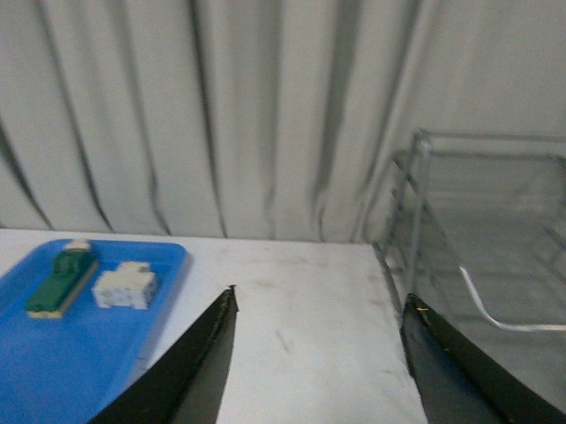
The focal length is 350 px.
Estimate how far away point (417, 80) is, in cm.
48.8
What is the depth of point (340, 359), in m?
0.458
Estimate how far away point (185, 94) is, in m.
0.499
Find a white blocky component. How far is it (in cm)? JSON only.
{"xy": [128, 286], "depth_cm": 51.7}
